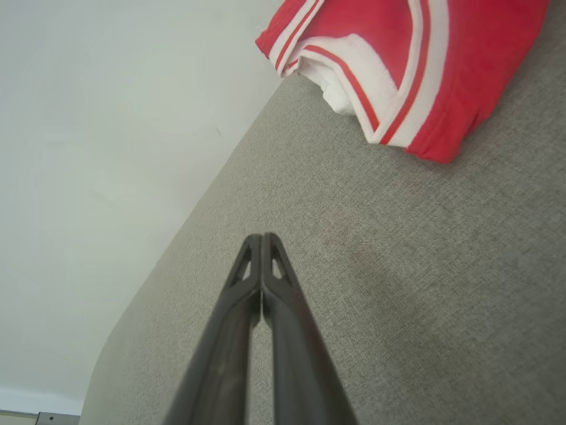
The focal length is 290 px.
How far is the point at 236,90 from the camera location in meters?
0.510

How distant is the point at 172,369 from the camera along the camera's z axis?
0.843ft

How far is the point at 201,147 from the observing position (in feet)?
1.771

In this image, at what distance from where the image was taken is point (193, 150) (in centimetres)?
53.8
